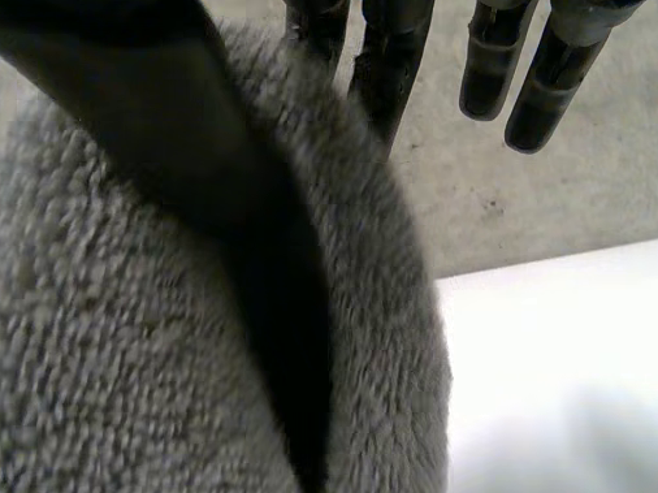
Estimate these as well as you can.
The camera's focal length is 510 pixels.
The surface at (x=486, y=337) lies at roughly 15.5 inches from the camera.
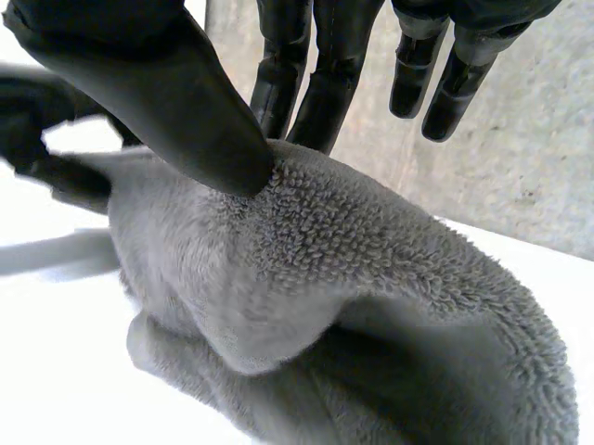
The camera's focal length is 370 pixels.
The surface at (x=588, y=254) lies at roughly 21.5 inches from the camera.
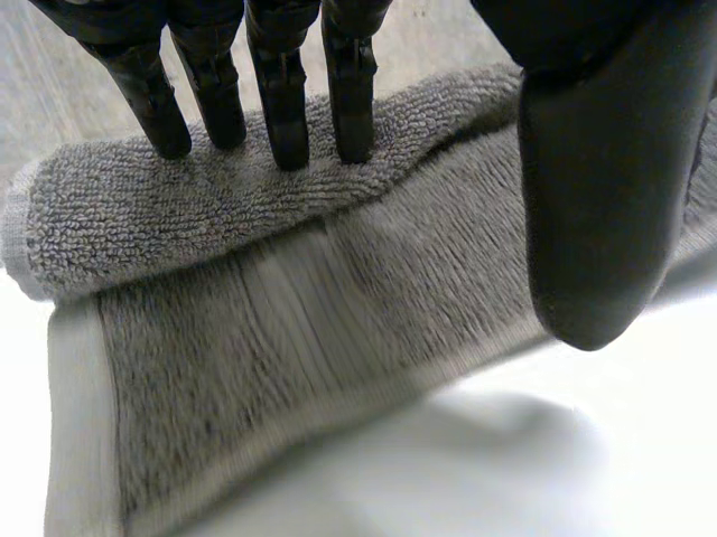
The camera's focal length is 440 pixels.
The surface at (x=76, y=92) lies at roughly 20.6 inches from the camera.
